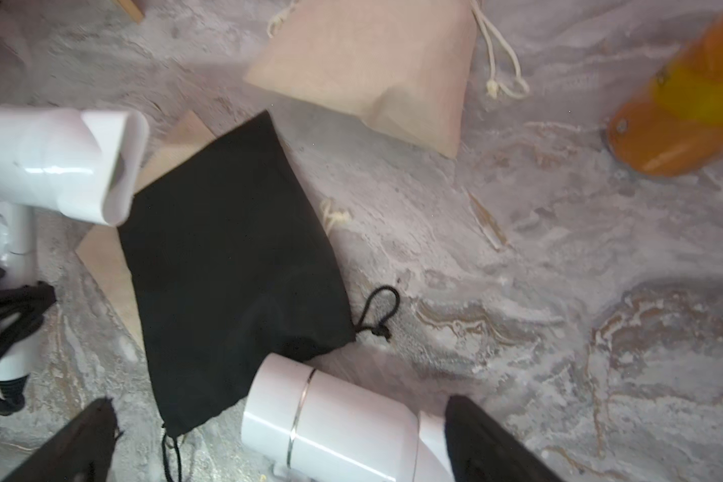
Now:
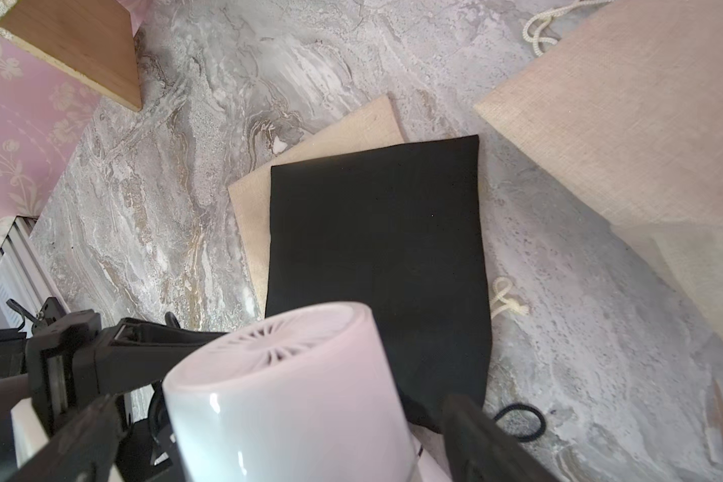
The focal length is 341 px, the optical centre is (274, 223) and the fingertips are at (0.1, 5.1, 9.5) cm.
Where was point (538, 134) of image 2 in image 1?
[289, 79]
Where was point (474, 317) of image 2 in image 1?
[316, 244]
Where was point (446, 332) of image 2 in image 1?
[301, 265]
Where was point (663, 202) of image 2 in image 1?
[372, 84]
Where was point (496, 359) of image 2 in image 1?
[345, 265]
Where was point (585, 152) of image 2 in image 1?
[320, 76]
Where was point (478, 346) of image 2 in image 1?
[327, 265]
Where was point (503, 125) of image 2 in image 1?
[266, 82]
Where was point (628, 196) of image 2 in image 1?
[354, 91]
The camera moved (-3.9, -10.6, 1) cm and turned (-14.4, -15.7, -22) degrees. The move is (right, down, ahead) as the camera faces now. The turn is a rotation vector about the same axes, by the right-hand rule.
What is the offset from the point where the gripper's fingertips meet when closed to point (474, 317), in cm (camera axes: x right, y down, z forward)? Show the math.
Same point in image 1: (316, 244)
Lens distortion: small
With the camera's turn undone = (316, 244) rotated by (14.4, 15.7, 22) degrees = (421, 192)
Shift in y = 192 - 317 = -125 px
Pixels from centre = 192 - 223 = -31 px
Depth = (focal length * move down - pixels from centre * move ahead) / shift = (341 * (-10.6) - (-31) * 1) / (-125) = (-3614.6 - (-31)) / (-125) = -3583.6 / (-125) = 28.7 cm
Right of the camera: about 16.9 cm
Down from the camera: about 7.4 cm
Offset = (right, down, depth) - fingertips = (16.9, 7.4, 28.7) - (0.1, 5.1, 9.5) = (16.8, 2.3, 19.2) cm
Would closing now pinch that exact spot? no
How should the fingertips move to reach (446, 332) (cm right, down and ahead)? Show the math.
Same point in image 1: (301, 265)
Lens distortion: small
With the camera's turn undone = (301, 265) rotated by (14.4, 15.7, 22) degrees = (395, 207)
Shift in y = 207 - 332 = -125 px
Pixels from centre = 207 - 223 = -16 px
Depth = (focal length * move down - pixels from centre * move ahead) / shift = (341 * (-10.6) - (-16) * 1) / (-125) = (-3614.6 - (-16)) / (-125) = -3598.6 / (-125) = 28.8 cm
Right of the camera: about 14.5 cm
Down from the camera: about 8.6 cm
Offset = (right, down, depth) - fingertips = (14.5, 8.6, 28.8) - (0.1, 5.1, 9.5) = (14.4, 3.5, 19.3) cm
Would closing now pinch that exact spot? no
